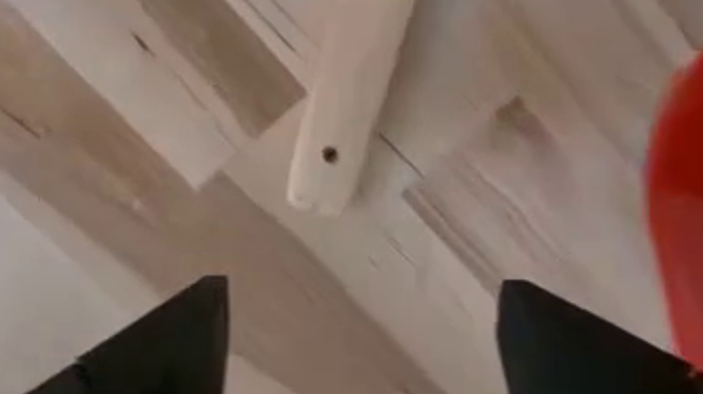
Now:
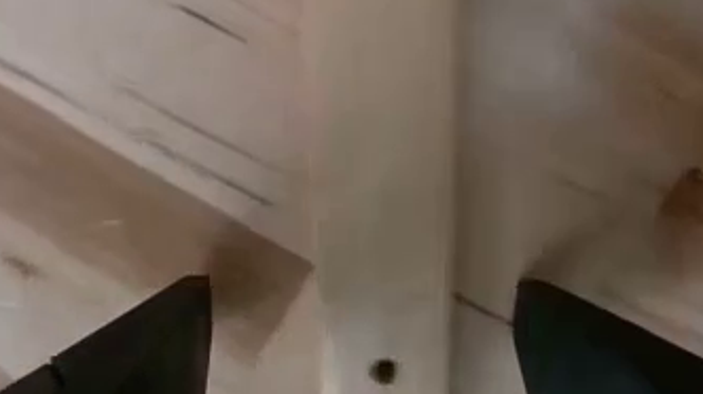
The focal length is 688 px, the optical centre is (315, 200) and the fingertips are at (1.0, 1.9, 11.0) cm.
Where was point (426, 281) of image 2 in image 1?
[366, 111]
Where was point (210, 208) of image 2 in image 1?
[263, 44]
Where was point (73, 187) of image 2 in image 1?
[188, 7]
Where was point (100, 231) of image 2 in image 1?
[192, 36]
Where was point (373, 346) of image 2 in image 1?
[329, 137]
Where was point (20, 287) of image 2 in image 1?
[139, 55]
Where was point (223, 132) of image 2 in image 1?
[283, 4]
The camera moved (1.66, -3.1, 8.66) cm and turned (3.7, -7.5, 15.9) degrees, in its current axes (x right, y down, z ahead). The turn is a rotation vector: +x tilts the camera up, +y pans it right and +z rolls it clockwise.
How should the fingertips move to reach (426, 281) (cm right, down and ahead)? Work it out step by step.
In image 1: (366, 111)
Lens distortion: small
Without the rotation = (366, 111) rotated by (-3.7, 7.5, -15.9) degrees = (435, 131)
Parallax in y = 131 - 281 = -150 px
Pixels from centre = 131 - 200 = -69 px
Depth = (focal length * move down - pixels from centre * move ahead) / parallax = (688 * (-3.1) - (-69) * 8.66) / (-150) = (-2132.8 - (-597.54)) / (-150) = -1535.26 / (-150) = 10.2 cm
Right of the camera = (x - centre x) * depth / focal length = (426 - 315) * 10.2 / 688 = 1.6 cm
Down from the camera = (y - centre y) * depth / focal length = (281 - 200) * 10.2 / 688 = 1.2 cm
Offset = (right, down, depth) - fingertips = (1.6, 1.2, 10.2) - (1.0, 1.9, 11.0) = (0.6, -0.7, -0.8) cm
Between the fingers? yes
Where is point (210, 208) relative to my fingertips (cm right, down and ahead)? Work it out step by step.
In image 1: (263, 44)
Lens distortion: small
Without the rotation = (263, 44) rotated by (-3.7, 7.5, -15.9) degrees = (318, 98)
Parallax in y = 98 - 208 = -110 px
Pixels from centre = 98 - 200 = -102 px
Depth = (focal length * move down - pixels from centre * move ahead) / parallax = (688 * (-3.1) - (-102) * 8.66) / (-110) = (-2132.8 - (-883.32)) / (-110) = -1249.48 / (-110) = 11.4 cm
Right of the camera = (x - centre x) * depth / focal length = (210 - 315) * 11.4 / 688 = -1.7 cm
Down from the camera = (y - centre y) * depth / focal length = (208 - 200) * 11.4 / 688 = 0.1 cm
Offset = (right, down, depth) - fingertips = (-1.7, 0.1, 11.4) - (1.0, 1.9, 11.0) = (-2.7, -1.8, 0.4) cm
Between the fingers? maybe
